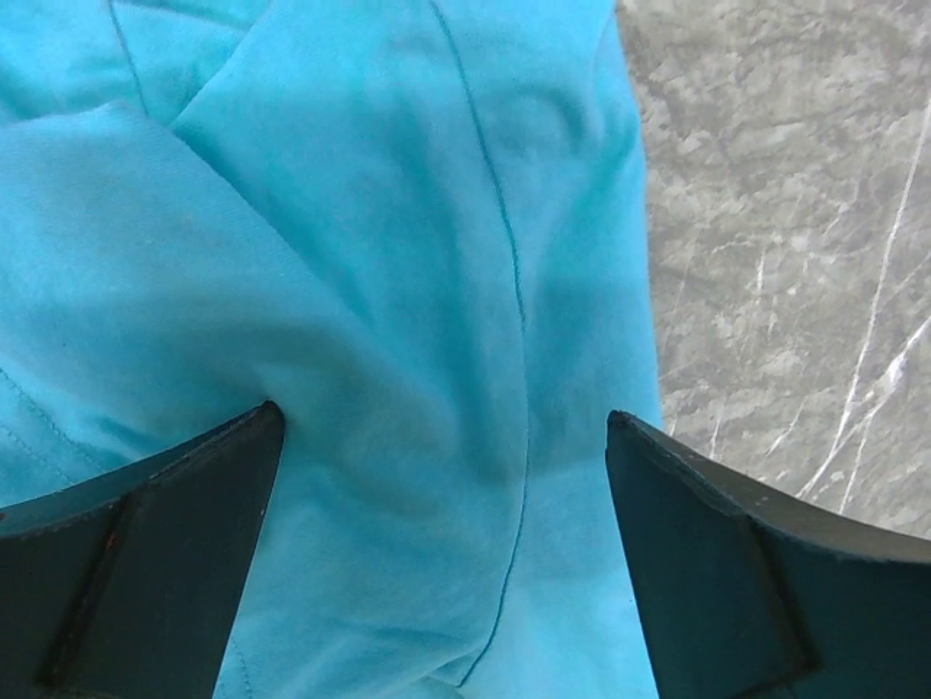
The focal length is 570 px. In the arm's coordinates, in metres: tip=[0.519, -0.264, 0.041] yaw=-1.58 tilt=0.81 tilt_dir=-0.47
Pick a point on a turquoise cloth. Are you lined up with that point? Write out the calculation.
Turquoise cloth: pixel (357, 211)
Spot straight below the gripper: (431, 414)
Gap right in the picture ≈ -0.018 m
Gap up in the picture ≈ 0.053 m
Picture right, in the arm's axes = (cos(yaw), sin(yaw)) = (cos(-1.58), sin(-1.58)) = (-0.009, -1.000)
Picture up, in the arm's axes = (-sin(yaw), cos(yaw)) = (1.000, -0.009)
Move = gap right × picture right + gap up × picture up = -0.018 × (-0.009, -1.000) + 0.053 × (1.000, -0.009) = (0.053, 0.018) m
New position = tip + move = (0.519, -0.264) + (0.053, 0.018) = (0.572, -0.246) m
Length of the move = √(0.053² + 0.018²) = 0.056 m
Lined up (within 0.02 m)? 0.056 ≥ 0.02, so no
